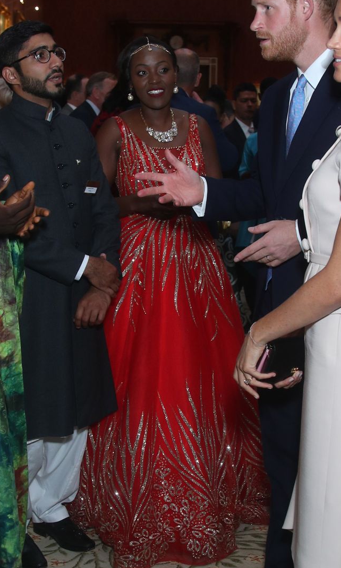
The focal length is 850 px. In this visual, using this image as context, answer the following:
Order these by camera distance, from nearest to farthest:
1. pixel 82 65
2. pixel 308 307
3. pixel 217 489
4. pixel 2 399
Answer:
1. pixel 308 307
2. pixel 2 399
3. pixel 217 489
4. pixel 82 65

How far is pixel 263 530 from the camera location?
3521mm

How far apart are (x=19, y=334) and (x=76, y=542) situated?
2.95ft

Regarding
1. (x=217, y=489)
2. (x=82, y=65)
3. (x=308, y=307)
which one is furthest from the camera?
(x=82, y=65)

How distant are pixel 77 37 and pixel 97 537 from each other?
1642 cm

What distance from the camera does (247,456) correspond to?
140 inches

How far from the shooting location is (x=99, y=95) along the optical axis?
6713 millimetres

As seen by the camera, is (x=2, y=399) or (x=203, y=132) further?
(x=203, y=132)

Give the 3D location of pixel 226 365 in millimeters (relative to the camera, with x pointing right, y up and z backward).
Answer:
(232, -338, -3493)

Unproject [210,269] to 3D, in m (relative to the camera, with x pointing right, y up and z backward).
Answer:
(0.17, 0.06, -3.58)

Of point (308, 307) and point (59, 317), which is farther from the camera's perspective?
point (59, 317)

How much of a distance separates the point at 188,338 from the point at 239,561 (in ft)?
2.92

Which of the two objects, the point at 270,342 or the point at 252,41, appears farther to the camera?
the point at 252,41

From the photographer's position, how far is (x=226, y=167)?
5146mm

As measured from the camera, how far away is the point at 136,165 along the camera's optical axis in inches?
140

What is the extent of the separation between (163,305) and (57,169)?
68 centimetres

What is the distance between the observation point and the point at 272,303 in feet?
8.57

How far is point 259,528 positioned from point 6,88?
2.69 metres

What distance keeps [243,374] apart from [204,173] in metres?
1.74

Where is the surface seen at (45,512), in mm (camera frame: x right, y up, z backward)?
(-498, -913, -3334)

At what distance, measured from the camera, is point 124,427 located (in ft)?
10.9

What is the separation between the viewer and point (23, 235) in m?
2.89

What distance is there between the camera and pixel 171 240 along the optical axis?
11.5 ft
